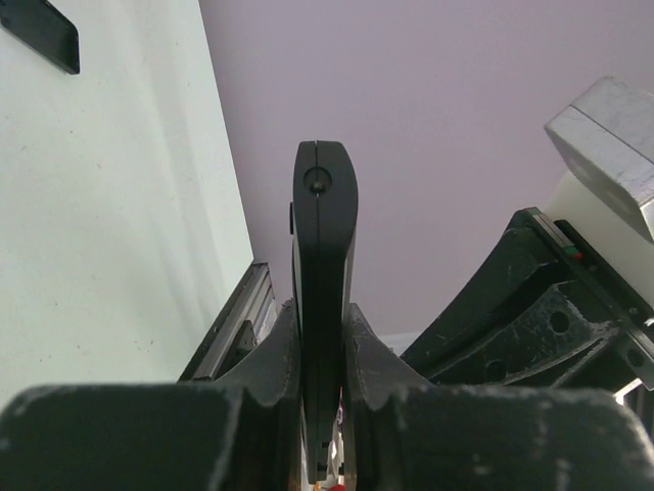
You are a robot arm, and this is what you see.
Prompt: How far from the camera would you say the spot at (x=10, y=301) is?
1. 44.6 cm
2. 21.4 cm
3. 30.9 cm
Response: 2

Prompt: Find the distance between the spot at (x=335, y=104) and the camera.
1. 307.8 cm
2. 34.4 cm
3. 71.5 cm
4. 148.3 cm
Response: 3

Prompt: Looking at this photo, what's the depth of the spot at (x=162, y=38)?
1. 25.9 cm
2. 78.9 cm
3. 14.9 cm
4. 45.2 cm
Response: 4

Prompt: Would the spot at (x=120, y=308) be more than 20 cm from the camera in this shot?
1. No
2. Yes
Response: 2

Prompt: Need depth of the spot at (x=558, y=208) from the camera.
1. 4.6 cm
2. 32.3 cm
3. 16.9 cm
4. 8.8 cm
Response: 3

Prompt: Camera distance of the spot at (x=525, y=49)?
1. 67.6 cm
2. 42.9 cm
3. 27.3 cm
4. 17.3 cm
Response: 1

